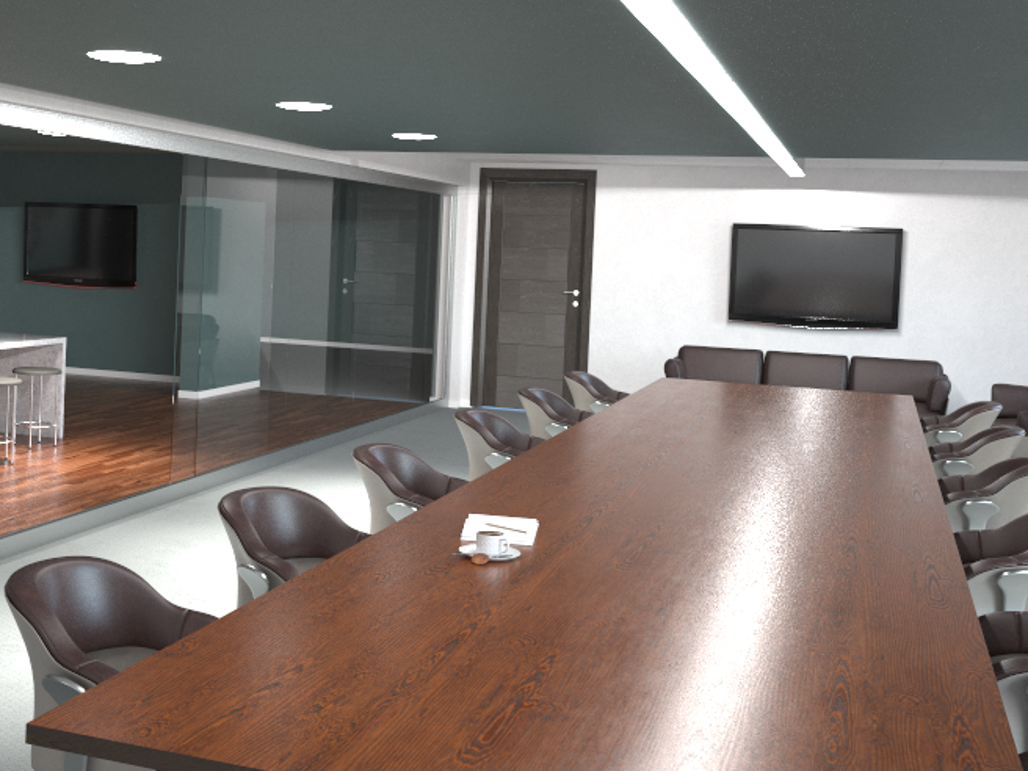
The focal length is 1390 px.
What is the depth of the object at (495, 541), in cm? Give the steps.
Endpoints: (458, 551), (519, 548)
True size ≈ 14.5 cm
Size in the image = √((519 − 458)² + (551 − 548)²) = 61 px
Depth = focal length × true size ÷ size in the image = 1390 × 14.5 ÷ 61 = 330.4 cm
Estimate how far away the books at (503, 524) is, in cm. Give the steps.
Endpoints: (462, 528), (537, 530)
True size ≈ 19.4 cm
Size in the image = √((537 − 462)² + (530 − 528)²) = 75 px
Depth = focal length × true size ÷ size in the image = 1390 × 19.4 ÷ 75 = 359.5 cm
